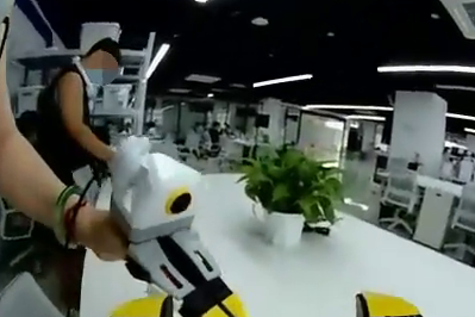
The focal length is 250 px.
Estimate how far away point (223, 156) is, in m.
6.08
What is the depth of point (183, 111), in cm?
588.6
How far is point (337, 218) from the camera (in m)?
1.21
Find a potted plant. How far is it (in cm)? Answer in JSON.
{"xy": [293, 186], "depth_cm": 78.8}
